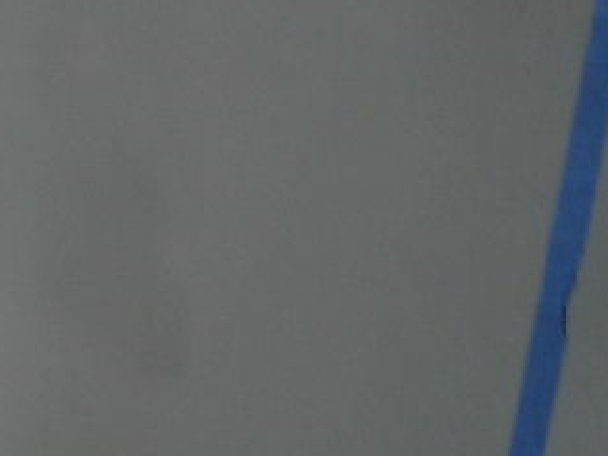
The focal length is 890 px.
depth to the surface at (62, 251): 22.6 centimetres
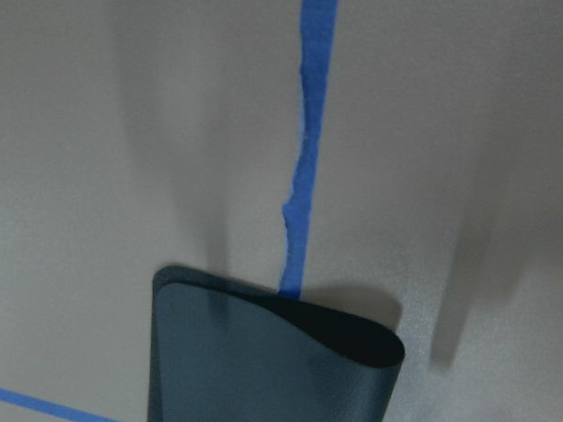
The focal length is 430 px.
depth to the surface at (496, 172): 12.7 centimetres
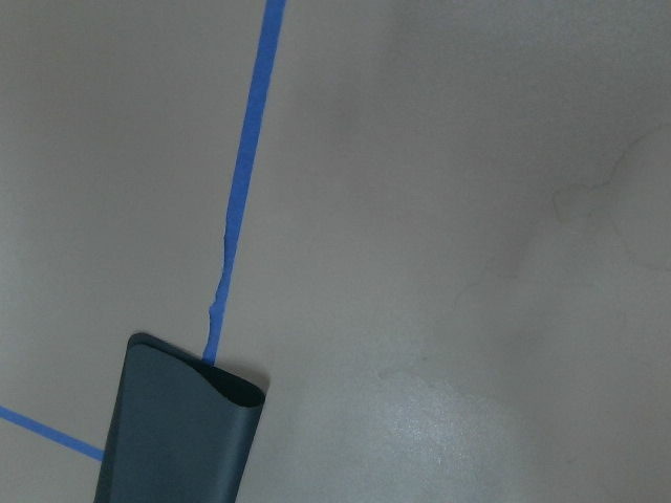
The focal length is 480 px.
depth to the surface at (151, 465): 32.0 centimetres
